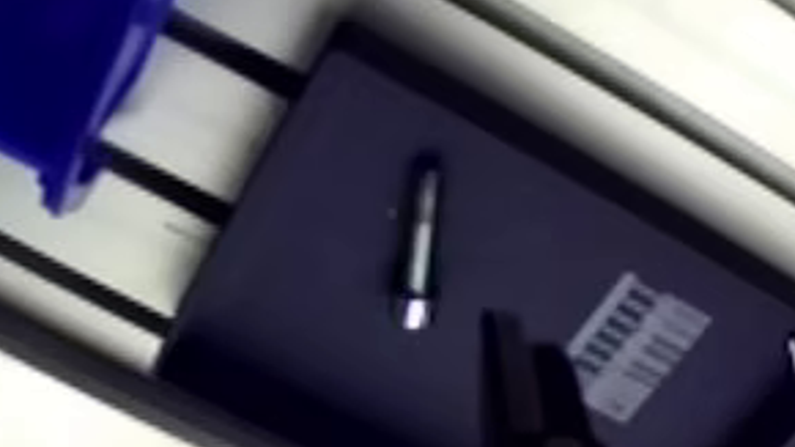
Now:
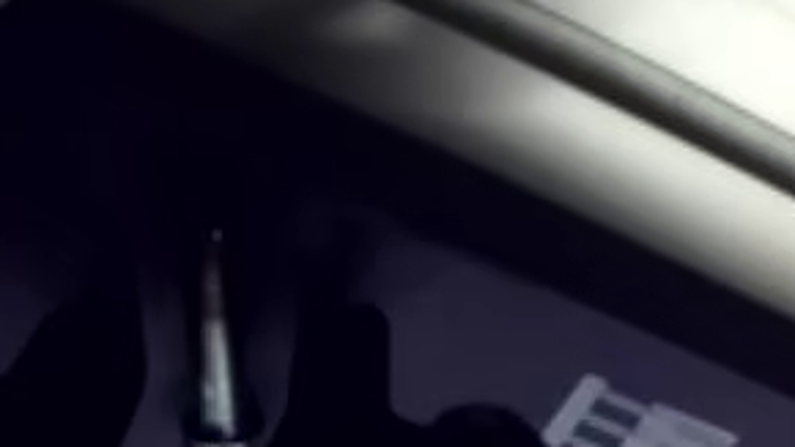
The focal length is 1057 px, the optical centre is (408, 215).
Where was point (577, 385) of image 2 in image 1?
[619, 278]
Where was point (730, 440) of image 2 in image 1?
[707, 320]
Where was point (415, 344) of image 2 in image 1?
[529, 248]
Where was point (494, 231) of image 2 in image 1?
[590, 179]
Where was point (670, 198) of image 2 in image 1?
[679, 172]
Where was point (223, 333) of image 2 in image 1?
[428, 232]
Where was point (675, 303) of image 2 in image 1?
[681, 227]
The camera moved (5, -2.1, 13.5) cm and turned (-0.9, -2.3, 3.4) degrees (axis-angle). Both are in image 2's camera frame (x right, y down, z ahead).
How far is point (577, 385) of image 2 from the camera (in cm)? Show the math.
In image 1: (619, 278)
Lens distortion: small
With the camera's turn undone = (619, 278) rotated by (0.9, 2.3, -3.4) degrees = (666, 248)
Disparity in y = 248 − 385 = -137 px
Pixels from centre = 248 − 215 = 33 px
Depth = (focal length × move down − pixels from centre × move ahead) ÷ disparity = (1057 × (-2.1) − 33 × 13.5) ÷ (-137) = (-2219.7 − 445.5) ÷ (-137) = -2665.2 ÷ (-137) = 19.5 cm
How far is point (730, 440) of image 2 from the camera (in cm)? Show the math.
In image 1: (707, 320)
Lens distortion: too large to triangulate
Estimated depth ≈ 19.5 cm
